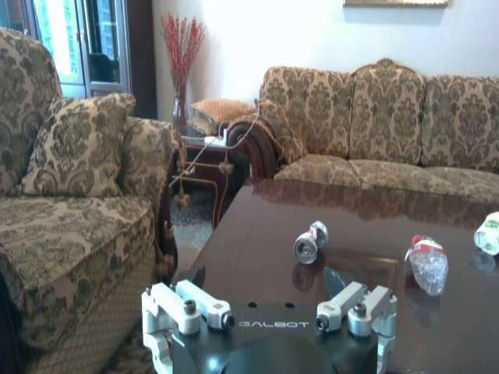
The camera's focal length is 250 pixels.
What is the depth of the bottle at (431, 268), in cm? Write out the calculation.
Physical span: about 14.1 cm
Opposite edges: (415, 234), (442, 292)
Apparent span = sqrt((442 - 415)^2 + (292 - 234)^2) = 64 px
Distance from the camera = focal length * physical span / apparent span = 250 * 14.1 / 64 = 55.1 cm
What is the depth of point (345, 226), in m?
0.78
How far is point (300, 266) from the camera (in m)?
0.57
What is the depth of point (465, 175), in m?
1.64
